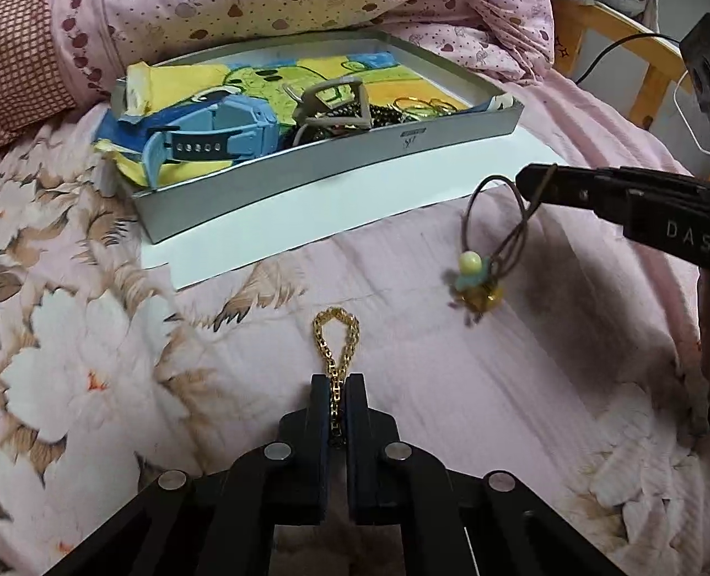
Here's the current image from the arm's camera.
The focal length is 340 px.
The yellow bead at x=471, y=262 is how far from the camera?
about 158 millimetres

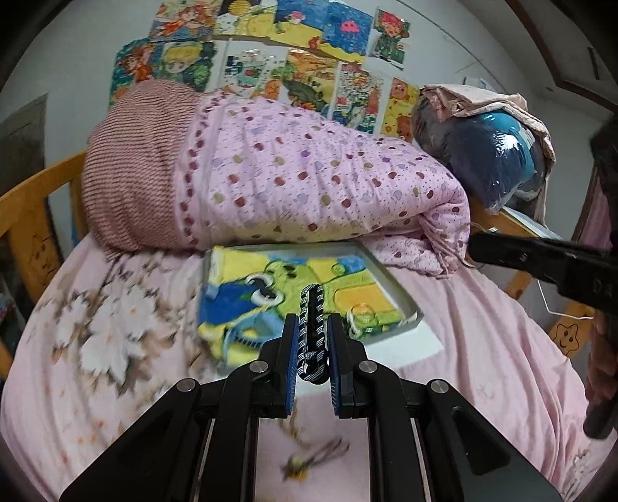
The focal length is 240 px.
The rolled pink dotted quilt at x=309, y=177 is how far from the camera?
about 414 millimetres

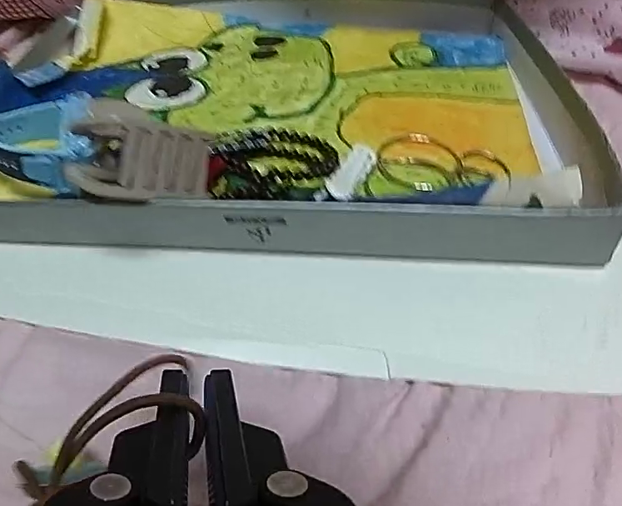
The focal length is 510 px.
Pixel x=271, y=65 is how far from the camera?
about 333 millimetres

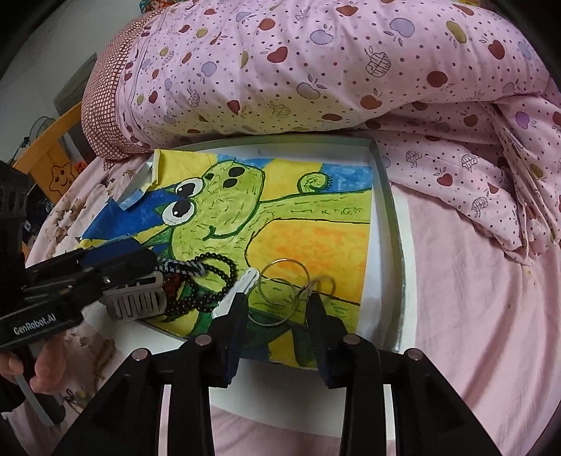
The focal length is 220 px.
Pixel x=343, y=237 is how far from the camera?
about 200 millimetres

